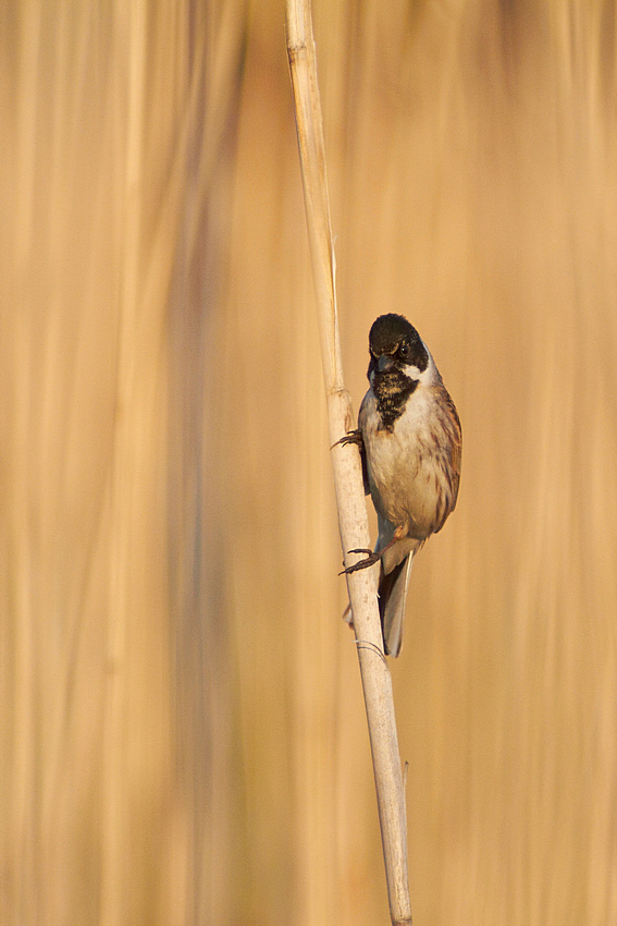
width across the bird at pixel 404,460 (inches): 1.9
the bird at pixel 404,460 depth (inches): 13.7
